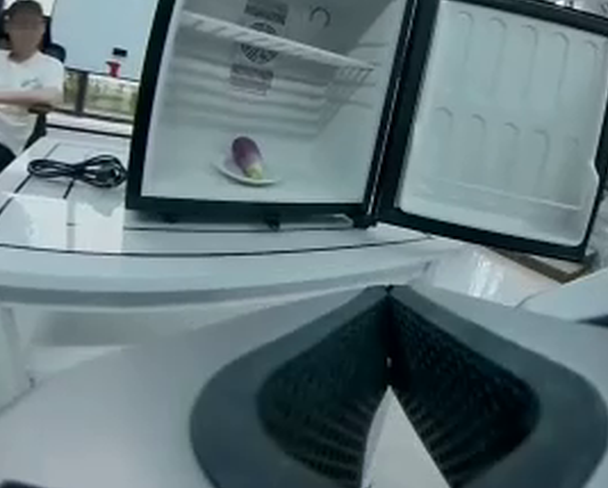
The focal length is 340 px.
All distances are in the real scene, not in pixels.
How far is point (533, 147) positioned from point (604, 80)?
0.577ft

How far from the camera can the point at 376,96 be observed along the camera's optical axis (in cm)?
55.9

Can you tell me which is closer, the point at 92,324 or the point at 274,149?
the point at 92,324

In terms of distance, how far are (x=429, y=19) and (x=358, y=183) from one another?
323 millimetres

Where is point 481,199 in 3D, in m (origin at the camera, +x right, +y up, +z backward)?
(0.297, 0.062, -0.533)

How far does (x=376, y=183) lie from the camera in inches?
23.57

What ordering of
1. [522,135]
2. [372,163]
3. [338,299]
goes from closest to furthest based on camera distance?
1. [338,299]
2. [522,135]
3. [372,163]

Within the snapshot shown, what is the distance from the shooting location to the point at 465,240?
0.55m

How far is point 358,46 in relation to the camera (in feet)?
1.93

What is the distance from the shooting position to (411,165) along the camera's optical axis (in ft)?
1.77

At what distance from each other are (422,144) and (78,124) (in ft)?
9.79

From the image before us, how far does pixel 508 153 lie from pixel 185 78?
59.7 centimetres

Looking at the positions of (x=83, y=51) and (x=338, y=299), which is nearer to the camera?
(x=338, y=299)

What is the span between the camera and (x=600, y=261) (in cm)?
239.8

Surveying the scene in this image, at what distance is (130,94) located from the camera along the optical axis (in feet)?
8.98

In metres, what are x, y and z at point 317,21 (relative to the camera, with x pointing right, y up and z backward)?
(0.013, 0.459, -0.621)

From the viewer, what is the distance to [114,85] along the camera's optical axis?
2.63 metres

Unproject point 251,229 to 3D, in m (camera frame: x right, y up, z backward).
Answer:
(-0.083, 0.022, -0.565)

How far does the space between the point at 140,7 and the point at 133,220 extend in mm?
2759

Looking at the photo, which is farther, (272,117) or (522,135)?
(272,117)

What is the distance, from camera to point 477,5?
0.42 m

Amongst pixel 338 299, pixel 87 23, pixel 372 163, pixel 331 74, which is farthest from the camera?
pixel 87 23

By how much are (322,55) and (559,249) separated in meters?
0.54
